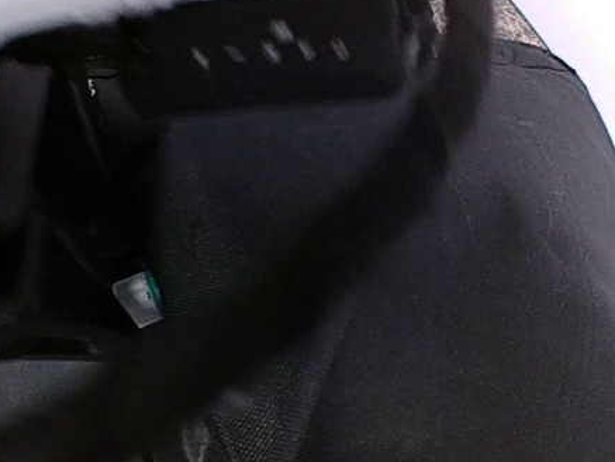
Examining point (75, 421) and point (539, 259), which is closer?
point (75, 421)

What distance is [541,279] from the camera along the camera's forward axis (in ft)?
0.61

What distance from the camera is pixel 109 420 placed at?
149 mm

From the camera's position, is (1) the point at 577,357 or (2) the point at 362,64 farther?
(1) the point at 577,357

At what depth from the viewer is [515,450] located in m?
0.15

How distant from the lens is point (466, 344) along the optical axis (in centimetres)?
16.2

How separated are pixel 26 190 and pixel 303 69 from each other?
0.162 feet

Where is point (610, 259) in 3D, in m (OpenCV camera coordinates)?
(0.154, 0.013, 0.212)

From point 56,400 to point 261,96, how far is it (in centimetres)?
14.3

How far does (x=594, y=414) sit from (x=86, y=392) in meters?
0.21

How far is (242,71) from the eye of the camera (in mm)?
61

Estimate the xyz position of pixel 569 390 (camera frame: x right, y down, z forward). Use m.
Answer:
(0.109, 0.064, 0.171)

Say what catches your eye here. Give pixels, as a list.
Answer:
- small white-green tag (138, 299)
- black strap (432, 123)

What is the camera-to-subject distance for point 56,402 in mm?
149

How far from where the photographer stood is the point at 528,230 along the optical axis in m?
0.19

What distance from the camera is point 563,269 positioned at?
0.19m

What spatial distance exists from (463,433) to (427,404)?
1.8 centimetres

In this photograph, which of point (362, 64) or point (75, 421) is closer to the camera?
point (362, 64)
